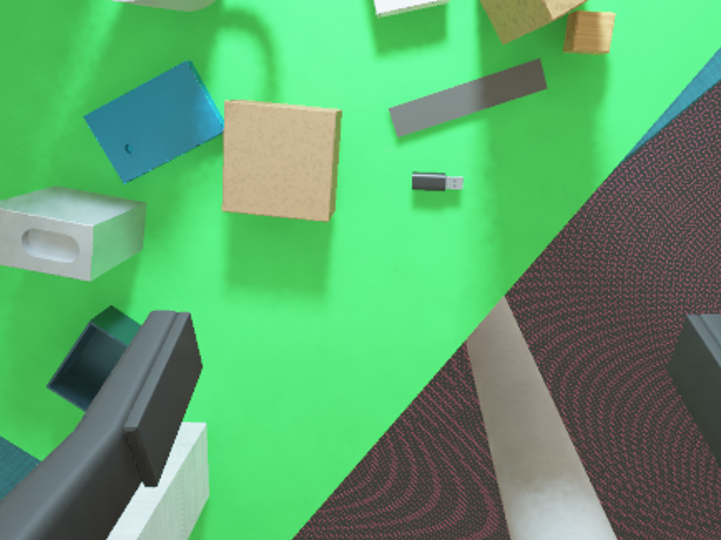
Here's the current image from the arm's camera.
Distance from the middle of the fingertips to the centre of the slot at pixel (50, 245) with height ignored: 8.9 inches
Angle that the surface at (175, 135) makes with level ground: 0 degrees
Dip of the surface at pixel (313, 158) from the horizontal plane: 0 degrees
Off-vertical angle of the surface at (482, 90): 90 degrees
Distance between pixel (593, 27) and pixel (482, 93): 3.1 inches
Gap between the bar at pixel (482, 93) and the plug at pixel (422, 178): 1.0 inches
